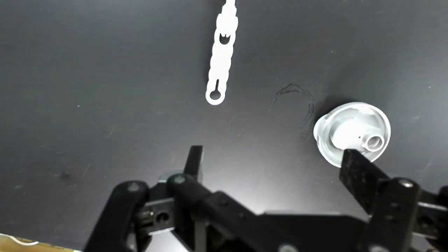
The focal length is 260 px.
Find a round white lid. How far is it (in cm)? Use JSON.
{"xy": [360, 129], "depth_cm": 32.3}
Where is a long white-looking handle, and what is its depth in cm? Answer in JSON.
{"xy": [220, 60], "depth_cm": 28.1}
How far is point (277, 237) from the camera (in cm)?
7.3
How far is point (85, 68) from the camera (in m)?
0.277
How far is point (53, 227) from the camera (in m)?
0.344
